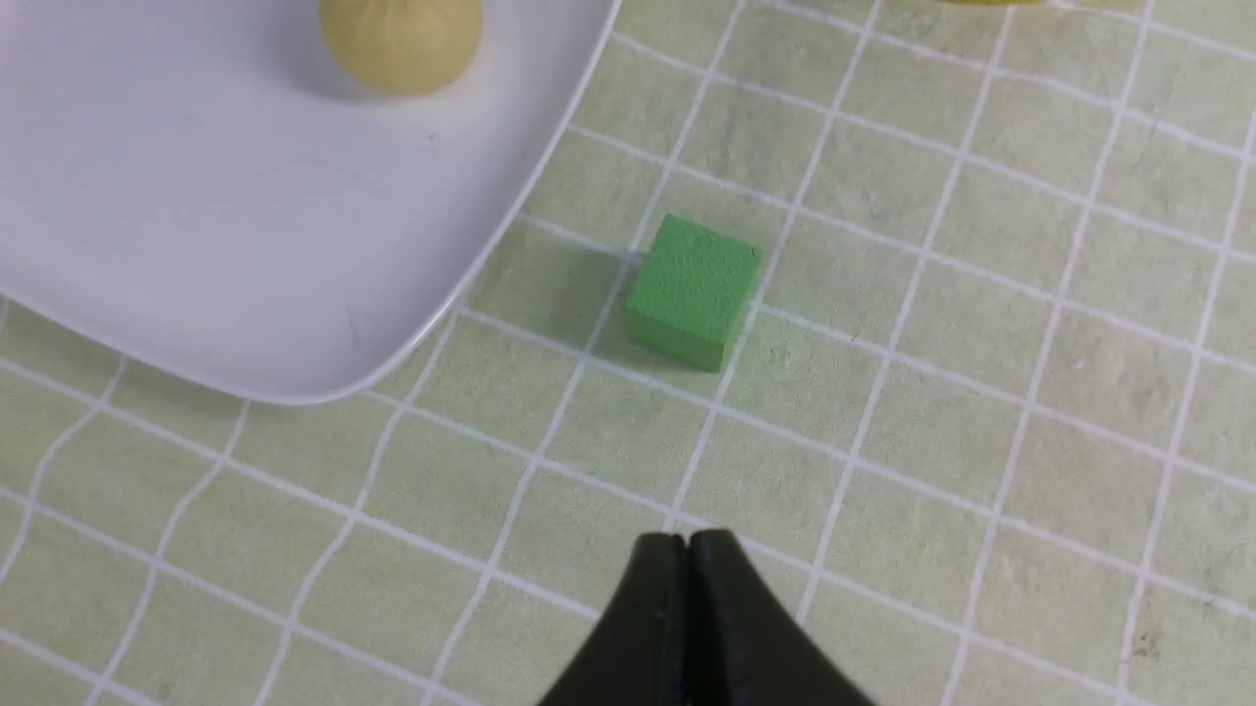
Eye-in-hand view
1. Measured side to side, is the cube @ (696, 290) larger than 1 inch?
Yes.
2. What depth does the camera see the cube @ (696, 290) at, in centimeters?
27.5
